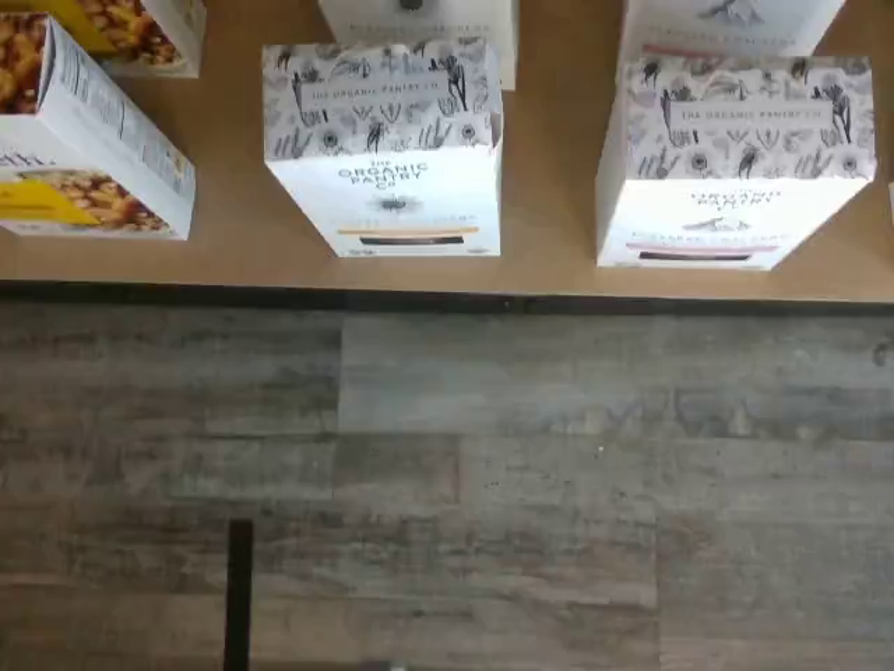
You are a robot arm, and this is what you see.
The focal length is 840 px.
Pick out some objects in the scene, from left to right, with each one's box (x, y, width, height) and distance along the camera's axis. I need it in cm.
white cracker box: [263, 38, 240, 219], 43.2 cm
white cracker box: [596, 57, 281, 213], 42.0 cm

